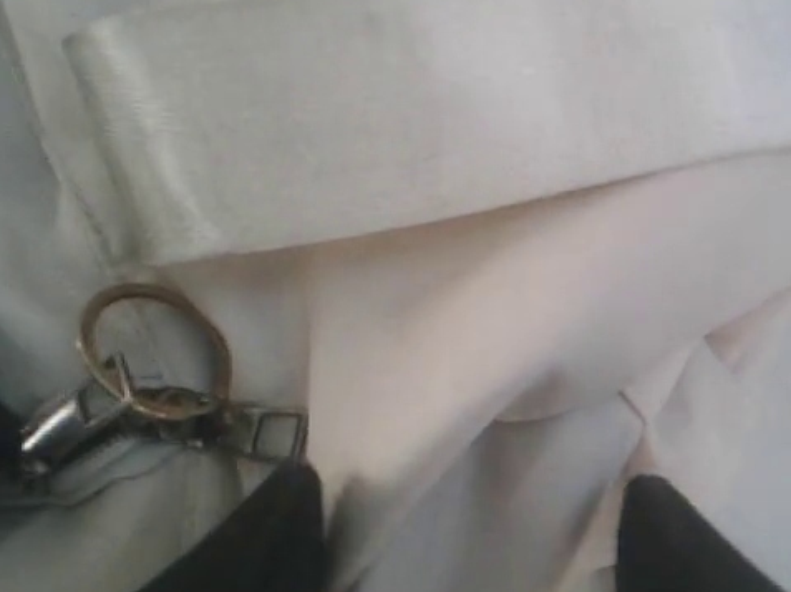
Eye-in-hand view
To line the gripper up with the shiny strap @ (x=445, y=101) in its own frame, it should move 0.3 centimeters left and 6.0 centimeters up.
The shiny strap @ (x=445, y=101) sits 6.2 centimeters from the gripper's fingertips.
